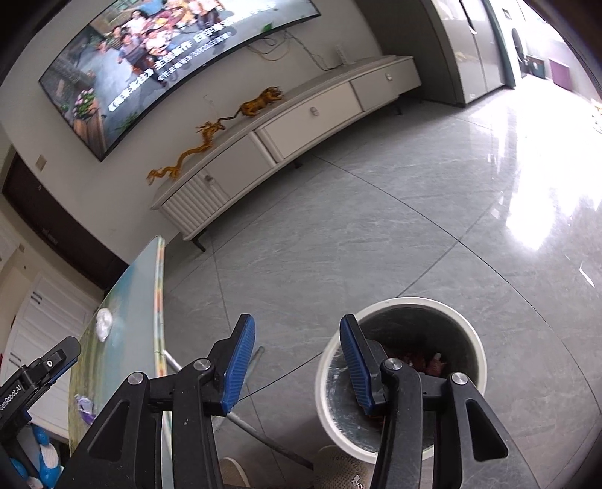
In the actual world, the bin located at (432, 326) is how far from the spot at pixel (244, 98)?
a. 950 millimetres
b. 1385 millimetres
b
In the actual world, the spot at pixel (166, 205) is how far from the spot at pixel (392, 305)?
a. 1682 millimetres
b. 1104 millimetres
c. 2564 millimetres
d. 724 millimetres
b
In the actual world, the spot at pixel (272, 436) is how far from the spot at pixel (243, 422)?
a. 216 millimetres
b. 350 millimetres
a
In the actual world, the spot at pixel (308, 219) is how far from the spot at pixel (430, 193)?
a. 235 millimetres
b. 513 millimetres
b
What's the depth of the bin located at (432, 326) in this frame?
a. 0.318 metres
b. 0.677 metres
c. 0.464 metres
a
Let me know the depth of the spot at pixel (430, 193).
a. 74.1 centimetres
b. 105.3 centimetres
a
